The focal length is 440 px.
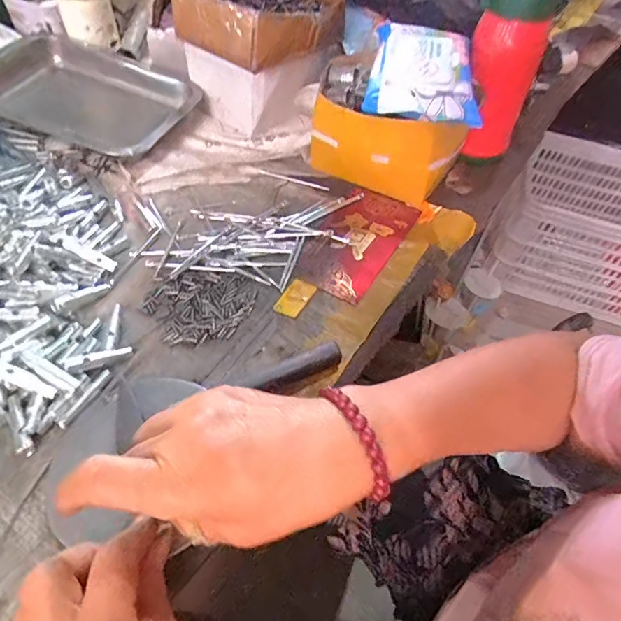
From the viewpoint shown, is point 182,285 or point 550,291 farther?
point 550,291

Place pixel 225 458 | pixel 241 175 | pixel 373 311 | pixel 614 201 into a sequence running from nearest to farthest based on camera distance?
pixel 225 458 → pixel 373 311 → pixel 241 175 → pixel 614 201

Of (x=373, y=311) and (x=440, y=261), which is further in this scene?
(x=440, y=261)

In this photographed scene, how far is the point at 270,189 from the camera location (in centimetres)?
52.4

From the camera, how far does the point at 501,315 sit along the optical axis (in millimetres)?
1225

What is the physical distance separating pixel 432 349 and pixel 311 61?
2.225 ft

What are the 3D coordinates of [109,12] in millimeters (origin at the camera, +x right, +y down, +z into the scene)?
(-283, -420, 617)

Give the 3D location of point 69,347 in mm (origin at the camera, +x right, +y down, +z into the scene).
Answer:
(-197, 31, 358)

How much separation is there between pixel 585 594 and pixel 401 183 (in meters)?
0.398

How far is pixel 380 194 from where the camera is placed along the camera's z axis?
0.524m

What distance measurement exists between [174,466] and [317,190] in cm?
39.5

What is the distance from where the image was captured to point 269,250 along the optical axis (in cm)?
44.8

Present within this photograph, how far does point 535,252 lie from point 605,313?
30.6 centimetres

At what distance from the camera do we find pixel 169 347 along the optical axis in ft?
1.229

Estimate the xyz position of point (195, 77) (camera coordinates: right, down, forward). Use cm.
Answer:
(-15.7, -31.8, 59.9)

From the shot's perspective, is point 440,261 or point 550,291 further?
point 550,291

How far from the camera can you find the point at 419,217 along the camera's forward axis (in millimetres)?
499

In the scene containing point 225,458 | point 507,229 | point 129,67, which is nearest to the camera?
point 225,458

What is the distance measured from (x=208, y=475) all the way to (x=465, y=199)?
46.9cm

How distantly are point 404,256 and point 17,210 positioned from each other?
0.384 meters

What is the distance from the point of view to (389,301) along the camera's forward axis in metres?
0.419

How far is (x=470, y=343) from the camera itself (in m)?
1.127

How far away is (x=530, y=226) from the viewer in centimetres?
115.5
